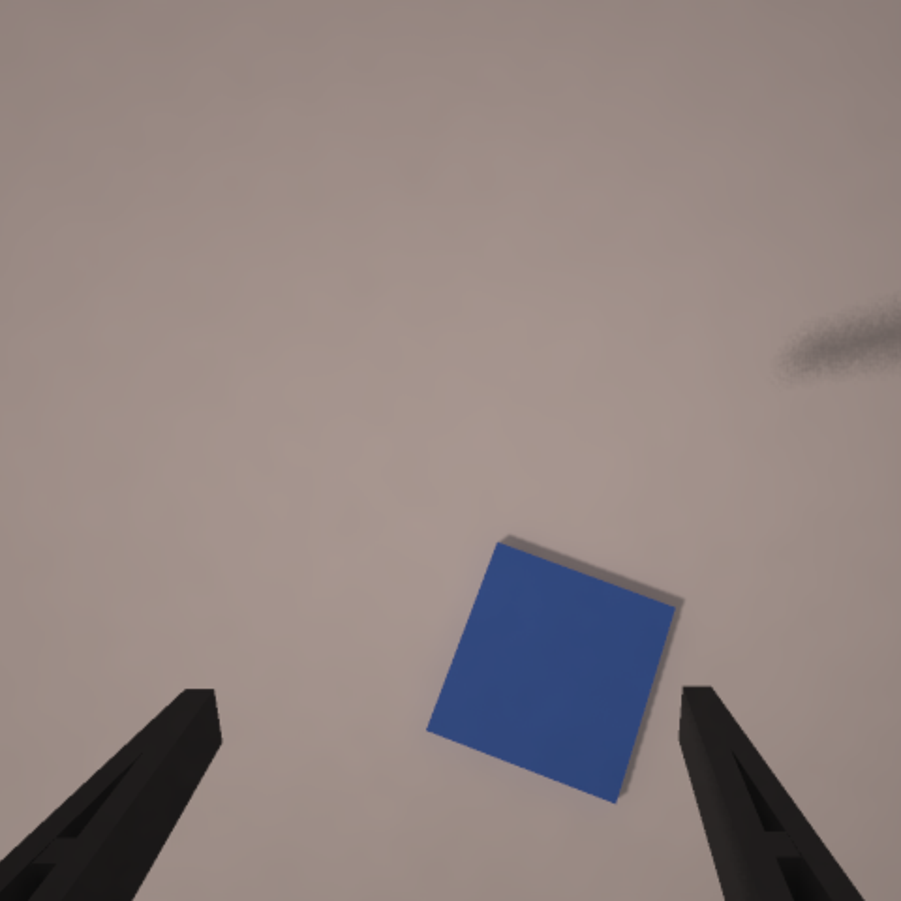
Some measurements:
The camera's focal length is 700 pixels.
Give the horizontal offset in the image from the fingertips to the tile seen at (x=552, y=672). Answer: 0.7 in right
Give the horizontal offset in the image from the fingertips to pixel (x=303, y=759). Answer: 2.1 in left
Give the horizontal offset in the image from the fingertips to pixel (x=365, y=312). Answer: 1.7 in left
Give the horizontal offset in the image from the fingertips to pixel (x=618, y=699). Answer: 1.4 in right
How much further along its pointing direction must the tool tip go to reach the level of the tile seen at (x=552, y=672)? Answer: 3.7 in
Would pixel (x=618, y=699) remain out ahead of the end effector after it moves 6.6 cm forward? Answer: yes
